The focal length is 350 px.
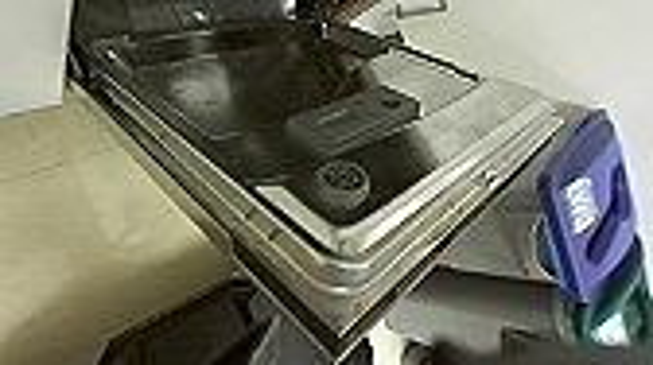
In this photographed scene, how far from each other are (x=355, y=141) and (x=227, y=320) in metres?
0.47

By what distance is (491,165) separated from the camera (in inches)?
17.95

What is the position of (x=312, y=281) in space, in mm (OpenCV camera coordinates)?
(-12, 86, 306)

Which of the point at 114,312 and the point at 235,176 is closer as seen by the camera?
the point at 235,176

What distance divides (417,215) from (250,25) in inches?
25.19

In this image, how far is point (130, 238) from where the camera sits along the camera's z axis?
2.698 ft

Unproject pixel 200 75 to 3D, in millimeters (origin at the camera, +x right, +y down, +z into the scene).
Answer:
(-231, -196, 645)

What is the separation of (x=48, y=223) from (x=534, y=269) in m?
1.03

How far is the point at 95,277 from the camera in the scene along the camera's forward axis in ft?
2.54

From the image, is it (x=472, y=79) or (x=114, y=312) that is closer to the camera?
(x=472, y=79)

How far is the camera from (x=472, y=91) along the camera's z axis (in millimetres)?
588

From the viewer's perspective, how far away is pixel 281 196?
1.095ft

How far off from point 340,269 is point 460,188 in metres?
0.20

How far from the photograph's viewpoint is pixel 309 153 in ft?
1.38

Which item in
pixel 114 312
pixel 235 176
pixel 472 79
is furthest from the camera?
pixel 114 312

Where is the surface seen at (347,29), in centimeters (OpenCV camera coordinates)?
(5.1, -36.6, 83.7)

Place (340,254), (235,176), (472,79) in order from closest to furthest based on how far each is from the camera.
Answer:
(340,254)
(235,176)
(472,79)

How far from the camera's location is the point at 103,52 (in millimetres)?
595

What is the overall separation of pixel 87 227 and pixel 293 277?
2.239 feet

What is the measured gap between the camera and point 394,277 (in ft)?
1.08

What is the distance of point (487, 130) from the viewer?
47.6cm

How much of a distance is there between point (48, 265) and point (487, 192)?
0.85 m

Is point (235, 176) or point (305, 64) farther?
point (305, 64)
